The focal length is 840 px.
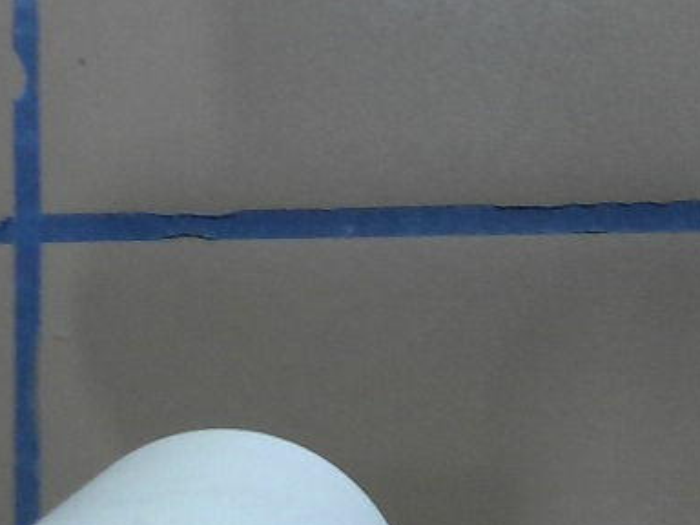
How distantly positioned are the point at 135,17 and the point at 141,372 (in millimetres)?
121

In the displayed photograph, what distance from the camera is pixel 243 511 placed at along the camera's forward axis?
14.3cm

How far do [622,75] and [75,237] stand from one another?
188 mm

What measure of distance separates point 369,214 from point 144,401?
0.099 m

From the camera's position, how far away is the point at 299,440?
0.277 meters

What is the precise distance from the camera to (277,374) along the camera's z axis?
0.279m

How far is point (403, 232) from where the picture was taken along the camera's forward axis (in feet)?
0.906

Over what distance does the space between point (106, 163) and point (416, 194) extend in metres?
0.106

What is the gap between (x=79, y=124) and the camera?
0.947 ft

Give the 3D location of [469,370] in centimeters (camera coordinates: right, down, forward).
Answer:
(3.8, 3.5, 27.2)

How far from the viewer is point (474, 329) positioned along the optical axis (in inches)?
10.72

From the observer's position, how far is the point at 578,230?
270mm

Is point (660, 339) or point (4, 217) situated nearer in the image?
point (660, 339)

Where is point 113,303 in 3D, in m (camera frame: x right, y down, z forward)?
(-0.080, 0.014, 0.285)

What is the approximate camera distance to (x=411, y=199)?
0.906ft

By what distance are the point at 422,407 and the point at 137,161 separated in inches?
4.97

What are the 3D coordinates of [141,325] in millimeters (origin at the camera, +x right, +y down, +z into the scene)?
(-71, 21, 284)

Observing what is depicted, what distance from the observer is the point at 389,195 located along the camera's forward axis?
0.277 m

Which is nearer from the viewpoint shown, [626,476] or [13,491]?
[626,476]

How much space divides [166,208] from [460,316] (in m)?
0.105

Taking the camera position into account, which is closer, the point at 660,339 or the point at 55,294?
the point at 660,339
